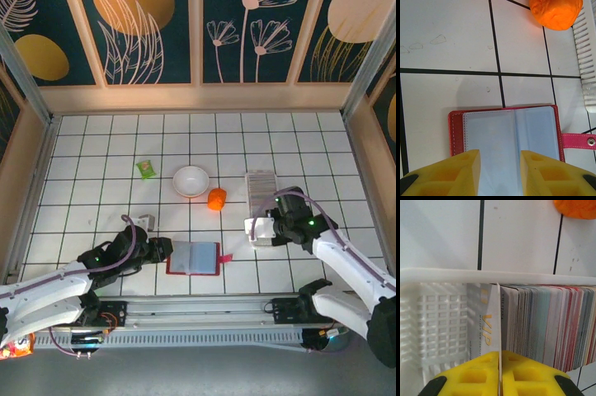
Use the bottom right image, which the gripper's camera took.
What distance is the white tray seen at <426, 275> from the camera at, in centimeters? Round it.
Approx. 9cm
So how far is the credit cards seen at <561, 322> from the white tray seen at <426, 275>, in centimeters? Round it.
Approx. 11cm
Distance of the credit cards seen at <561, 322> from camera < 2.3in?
No
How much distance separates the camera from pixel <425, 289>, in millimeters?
Approx. 130mm
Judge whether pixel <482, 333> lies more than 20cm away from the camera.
No
